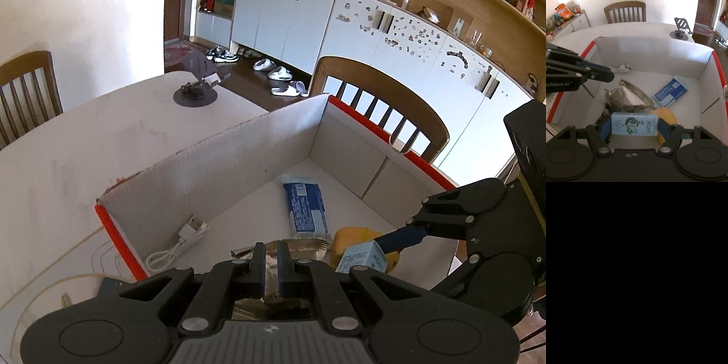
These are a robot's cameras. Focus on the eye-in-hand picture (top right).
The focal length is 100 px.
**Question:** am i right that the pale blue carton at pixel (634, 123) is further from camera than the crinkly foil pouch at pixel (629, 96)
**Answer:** no

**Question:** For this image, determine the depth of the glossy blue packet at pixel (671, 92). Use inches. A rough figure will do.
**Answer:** 9 in

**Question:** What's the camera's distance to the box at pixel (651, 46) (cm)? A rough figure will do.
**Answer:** 21 cm

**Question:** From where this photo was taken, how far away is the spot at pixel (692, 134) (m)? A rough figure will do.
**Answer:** 0.07 m

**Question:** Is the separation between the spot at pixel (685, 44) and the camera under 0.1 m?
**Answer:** no

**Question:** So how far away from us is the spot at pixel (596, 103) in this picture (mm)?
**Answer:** 247 mm

